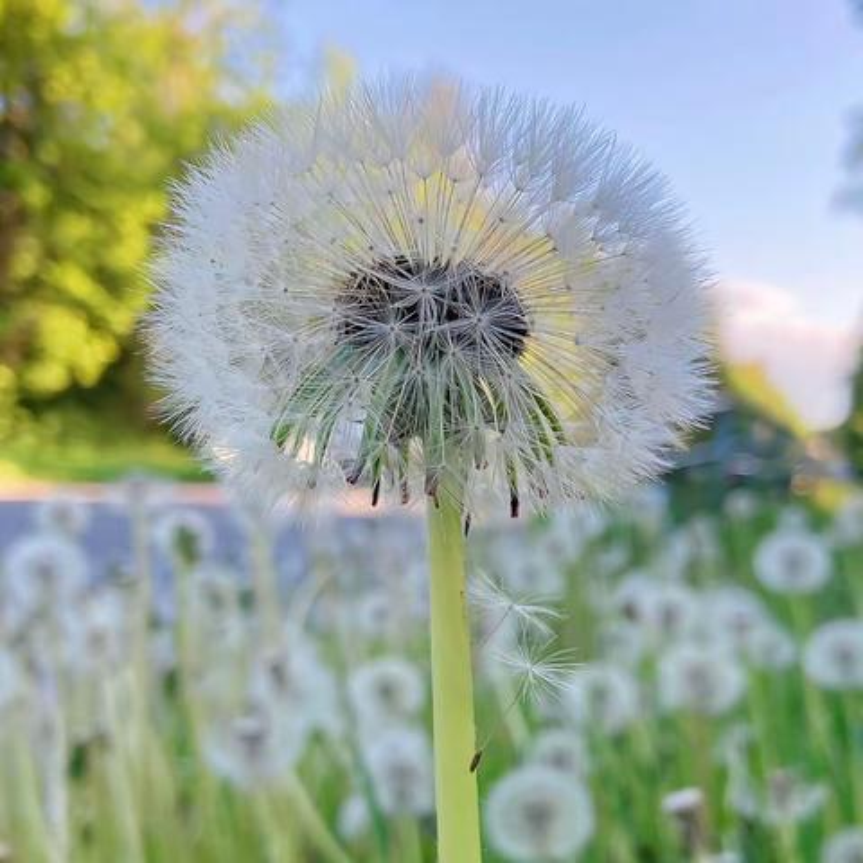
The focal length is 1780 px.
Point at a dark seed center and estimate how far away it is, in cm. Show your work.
Location: (434, 311)
Endpoints: (337, 299), (527, 324)
Apparent size = sqrt((527 - 337)^2 + (324 - 299)^2) = 192 px
Physical size: about 1.5 cm
Depth = focal length * physical size / apparent size = 1780 * 1.5 / 192 = 13.9 cm
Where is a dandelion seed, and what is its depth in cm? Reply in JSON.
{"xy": [511, 606], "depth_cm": 15.3}
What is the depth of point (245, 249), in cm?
15.0
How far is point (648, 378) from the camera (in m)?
0.152
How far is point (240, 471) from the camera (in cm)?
15.1
